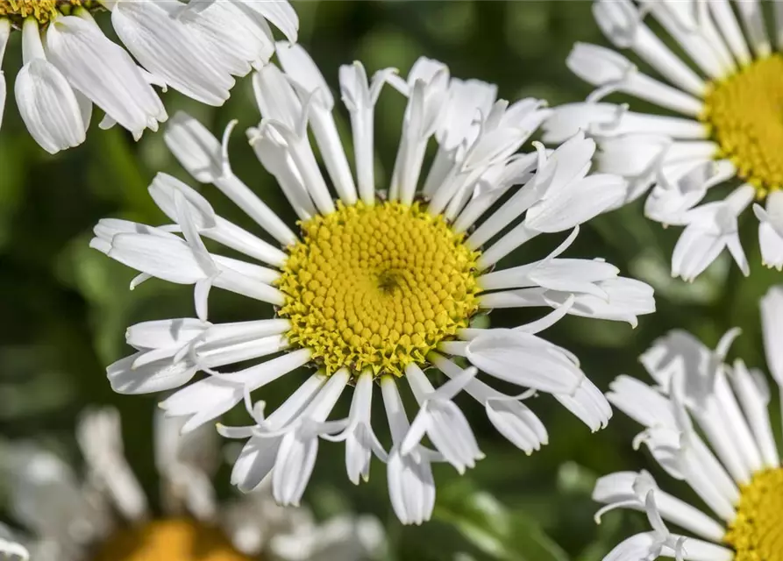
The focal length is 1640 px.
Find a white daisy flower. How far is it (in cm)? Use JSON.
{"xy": [376, 276], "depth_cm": 21.6}
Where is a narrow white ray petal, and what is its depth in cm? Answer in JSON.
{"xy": [319, 116], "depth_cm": 21.8}
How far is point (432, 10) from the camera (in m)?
0.276
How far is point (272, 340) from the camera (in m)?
0.210
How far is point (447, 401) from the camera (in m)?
0.193
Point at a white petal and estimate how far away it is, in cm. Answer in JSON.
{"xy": [103, 74], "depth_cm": 20.6}
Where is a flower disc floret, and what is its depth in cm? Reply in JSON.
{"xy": [378, 287], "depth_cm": 21.5}
